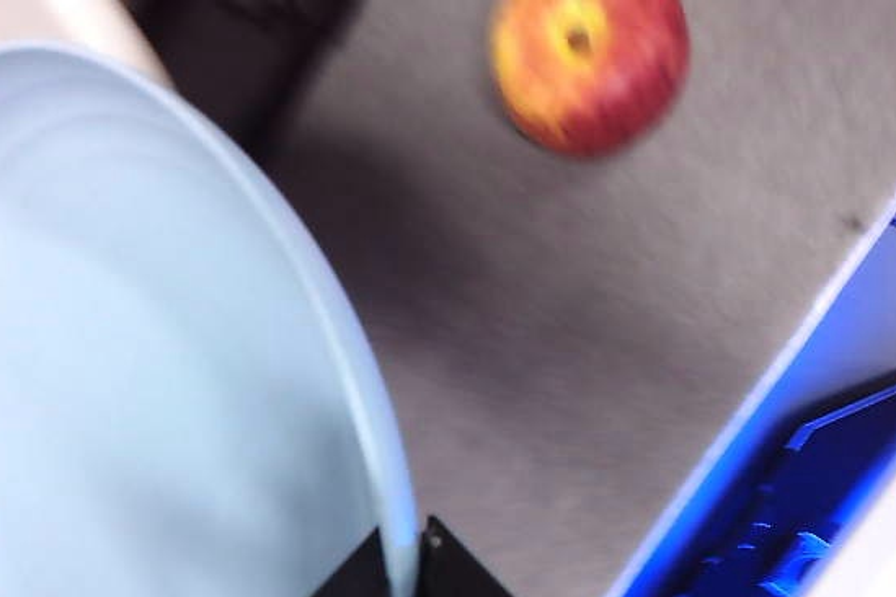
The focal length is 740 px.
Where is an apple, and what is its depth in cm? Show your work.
Position in the image: (589, 70)
Edge pixels: (493, 79), (684, 79)
Apparent span = 684 - 493 = 191 px
True span ≈ 7.5 cm
Depth = focal length · true span / apparent span = 740 · 7.5 / 191 = 29.1 cm
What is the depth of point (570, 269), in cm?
31.6
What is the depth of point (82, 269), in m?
0.186
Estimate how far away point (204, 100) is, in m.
0.370
